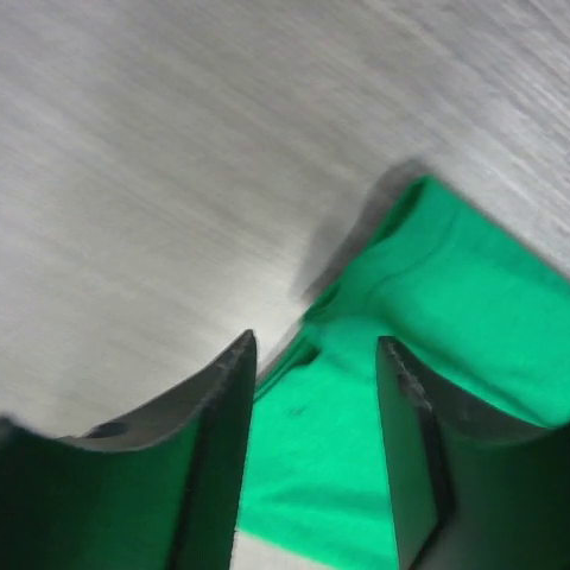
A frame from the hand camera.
The lateral shift required before the jaws line up with the green cloth @ <441, 282> is 47 millimetres to the right.
Only counting the approach direction, the green cloth @ <441, 282> is forward of the fingertip plane by 37 millimetres.
